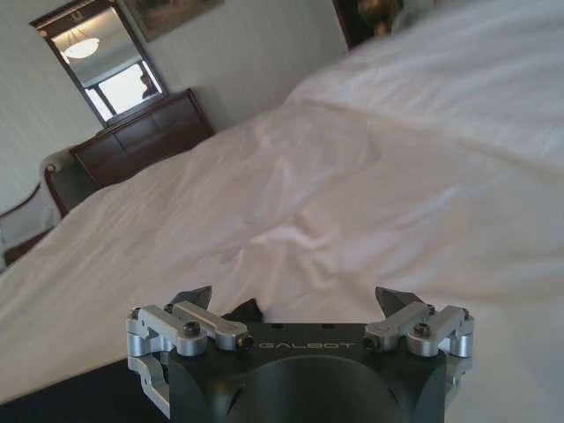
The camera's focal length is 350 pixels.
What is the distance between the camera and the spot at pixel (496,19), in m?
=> 0.6 m
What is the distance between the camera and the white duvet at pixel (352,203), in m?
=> 0.5 m
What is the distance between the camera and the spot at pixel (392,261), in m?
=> 0.3 m
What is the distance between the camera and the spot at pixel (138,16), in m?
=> 3.1 m
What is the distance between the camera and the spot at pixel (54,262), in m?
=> 0.9 m
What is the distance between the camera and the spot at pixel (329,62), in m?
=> 3.5 m
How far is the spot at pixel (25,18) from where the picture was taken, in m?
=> 2.9 m
